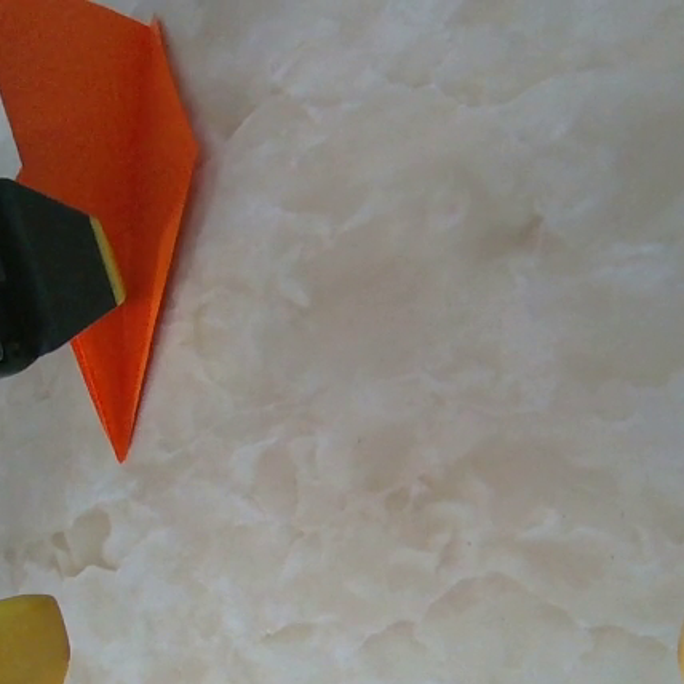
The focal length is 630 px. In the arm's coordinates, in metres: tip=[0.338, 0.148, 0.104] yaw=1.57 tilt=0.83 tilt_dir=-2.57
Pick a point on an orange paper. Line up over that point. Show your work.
Orange paper: at (106, 143)
Spot straight below the gripper: (549, 580)
Offset right in the image ≈ -0.173 m
Offset up in the image ≈ 0.180 m
Image right, in the arm's axes = (cos(yaw), sin(yaw)) = (cos(1.57), sin(1.57)) = (0.001, 1.000)
Image up, in the arm's axes = (-sin(yaw), cos(yaw)) = (-1.000, 0.001)
Move = offset right × image right + offset up × image up = -0.173 × (0.001, 1.000) + 0.180 × (-1.000, 0.001) = (-0.180, -0.173) m
Goal = tip + move = (0.338, 0.148) + (-0.180, -0.173) = (0.158, -0.025) m
Distance to move = √((-0.180)² + (-0.173)²) = 0.250 m
Lined up already (within 0.02 m)? 0.250 ≥ 0.02, so no
